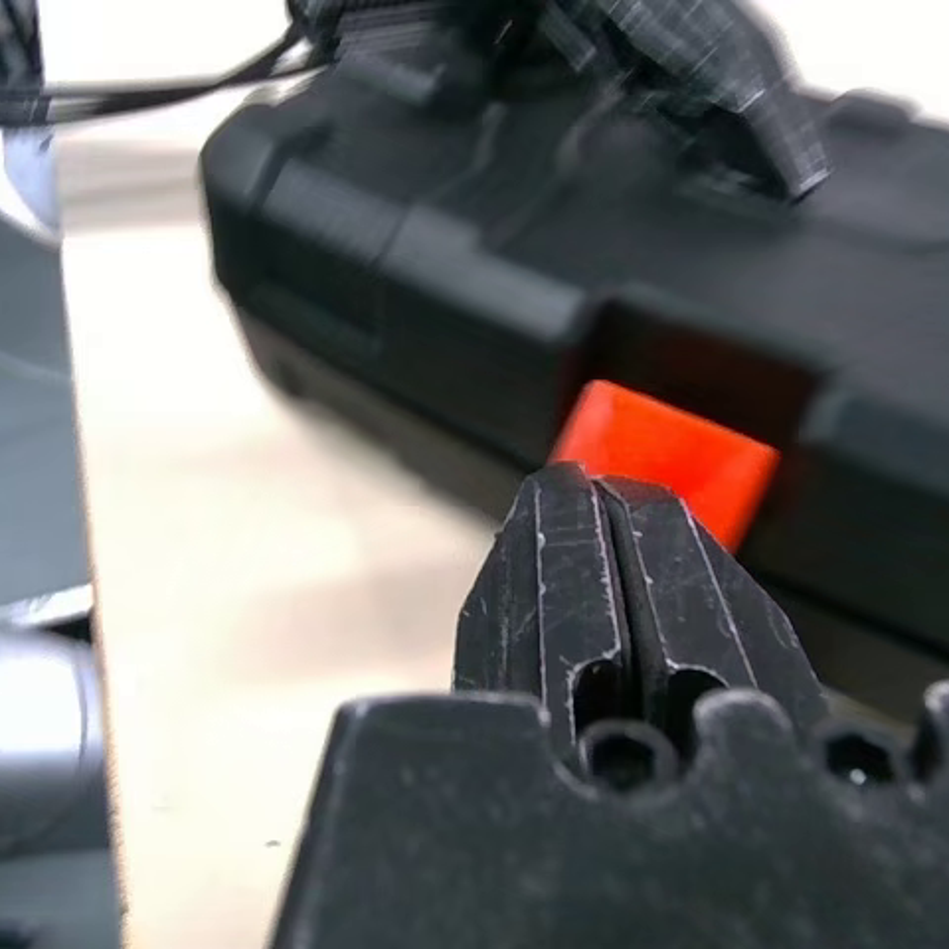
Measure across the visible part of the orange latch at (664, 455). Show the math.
True size ≈ 3.7 cm
Opposite edges: (572, 410), (759, 503)
Size in pixels = √((759 - 572)² + (503 - 410)²) = 209 px
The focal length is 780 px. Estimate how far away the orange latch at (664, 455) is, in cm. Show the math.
Distance = focal length × true size / size in pixels = 780 × 3.7 / 209 = 13.8 cm
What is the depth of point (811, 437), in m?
0.12
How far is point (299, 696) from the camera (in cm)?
14.1
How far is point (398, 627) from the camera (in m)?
0.15
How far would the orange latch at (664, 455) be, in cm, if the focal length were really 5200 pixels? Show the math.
Distance = focal length × true size / size in pixels = 5200 × 3.7 / 209 = 92.1 cm
